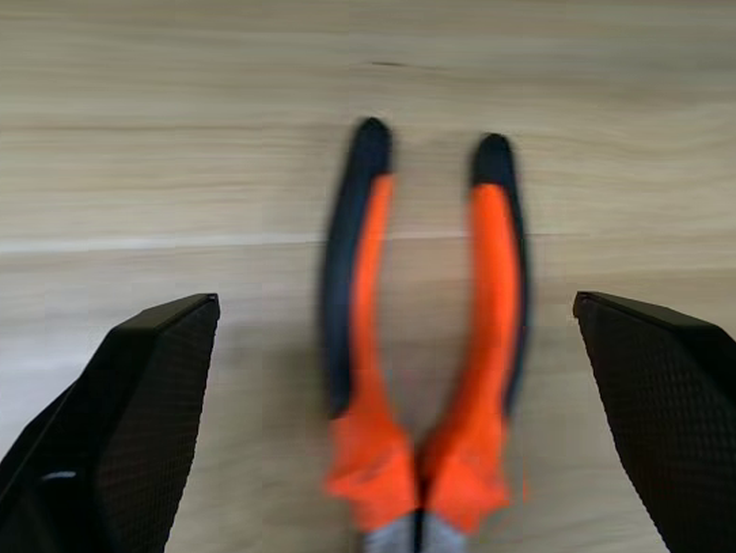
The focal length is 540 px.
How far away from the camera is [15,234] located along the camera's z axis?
14.4 cm

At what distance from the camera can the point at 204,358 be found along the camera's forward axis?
0.094 meters

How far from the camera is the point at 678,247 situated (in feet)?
0.630

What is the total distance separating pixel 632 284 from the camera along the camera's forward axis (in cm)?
18.3

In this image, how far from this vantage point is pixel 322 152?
16.9 cm

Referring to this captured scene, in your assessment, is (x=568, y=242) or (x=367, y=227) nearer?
(x=367, y=227)

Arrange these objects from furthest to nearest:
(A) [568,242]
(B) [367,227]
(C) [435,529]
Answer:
(A) [568,242], (B) [367,227], (C) [435,529]

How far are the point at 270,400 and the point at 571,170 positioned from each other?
0.423ft

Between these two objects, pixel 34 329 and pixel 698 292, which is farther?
pixel 698 292

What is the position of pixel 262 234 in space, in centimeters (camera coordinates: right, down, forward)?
(-3.1, -1.3, 15.9)

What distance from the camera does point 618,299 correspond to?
0.316 ft

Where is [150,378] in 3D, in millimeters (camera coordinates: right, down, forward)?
(-28, 13, 69)

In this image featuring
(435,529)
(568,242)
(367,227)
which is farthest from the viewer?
(568,242)

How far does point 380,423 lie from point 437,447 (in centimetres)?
1.9

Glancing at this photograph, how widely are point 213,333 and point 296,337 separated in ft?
0.176

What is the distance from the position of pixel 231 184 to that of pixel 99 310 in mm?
52

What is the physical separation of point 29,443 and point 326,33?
0.532 ft

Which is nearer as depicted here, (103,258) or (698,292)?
(103,258)

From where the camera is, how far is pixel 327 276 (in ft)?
0.473

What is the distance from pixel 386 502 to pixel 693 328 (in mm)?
78

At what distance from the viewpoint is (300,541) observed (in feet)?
0.454

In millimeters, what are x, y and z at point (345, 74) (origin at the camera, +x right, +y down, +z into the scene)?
(-8, -69, 179)

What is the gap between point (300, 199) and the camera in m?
0.164
